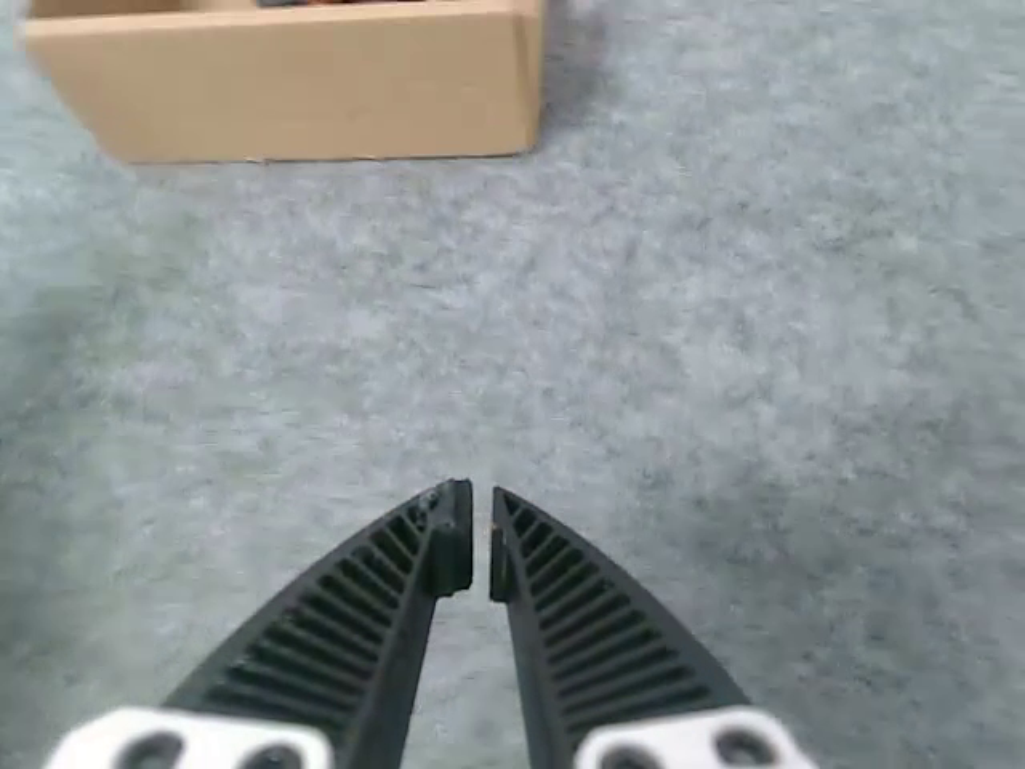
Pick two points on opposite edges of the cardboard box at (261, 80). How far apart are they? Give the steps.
Physical span ≈ 18.7 cm
Edge pixels: (52, 80), (540, 80)
Span in the image = 540 - 52 = 488 px
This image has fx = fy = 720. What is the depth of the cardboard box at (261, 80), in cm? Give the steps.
Distance from the camera = focal length * physical span / span in the image = 720 * 18.7 / 488 = 27.6 cm
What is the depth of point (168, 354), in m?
0.269
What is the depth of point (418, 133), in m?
0.288
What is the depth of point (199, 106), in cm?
28.3
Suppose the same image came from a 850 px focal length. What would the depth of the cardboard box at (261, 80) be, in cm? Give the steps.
Distance from the camera = focal length * physical span / span in the image = 850 * 18.7 / 488 = 32.6 cm
